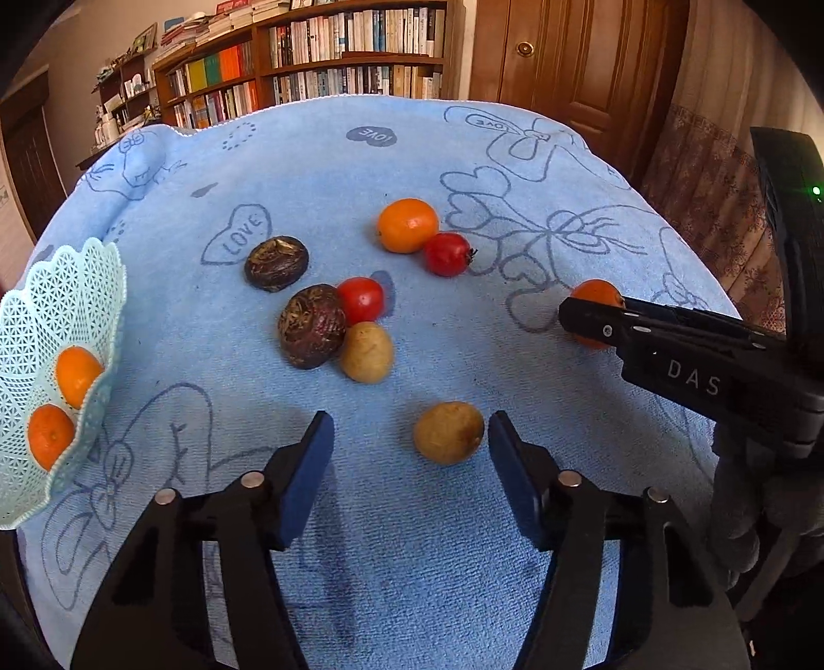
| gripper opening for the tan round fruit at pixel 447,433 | 0.025 m. |
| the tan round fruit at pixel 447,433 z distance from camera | 0.117 m. |
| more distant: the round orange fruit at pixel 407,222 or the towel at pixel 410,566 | The round orange fruit. |
